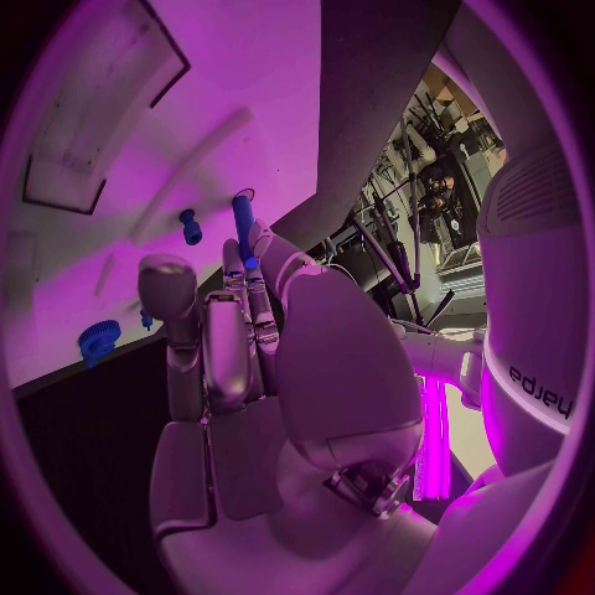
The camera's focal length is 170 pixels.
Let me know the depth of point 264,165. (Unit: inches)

4.8

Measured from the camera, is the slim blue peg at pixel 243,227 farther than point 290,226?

no

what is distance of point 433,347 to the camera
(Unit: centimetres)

31.9

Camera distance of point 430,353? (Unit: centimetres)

31.8

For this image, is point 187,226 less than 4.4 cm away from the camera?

no

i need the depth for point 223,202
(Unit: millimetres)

125

